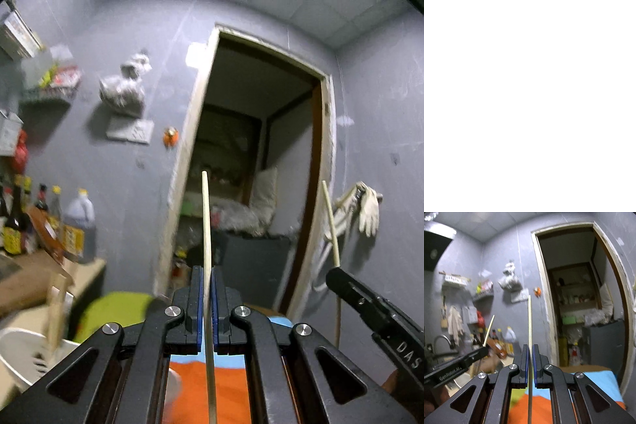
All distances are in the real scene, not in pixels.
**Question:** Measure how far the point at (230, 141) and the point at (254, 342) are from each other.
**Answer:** 221.5 centimetres

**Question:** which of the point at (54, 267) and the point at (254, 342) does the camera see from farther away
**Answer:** the point at (54, 267)

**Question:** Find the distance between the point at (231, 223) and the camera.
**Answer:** 134.3 centimetres

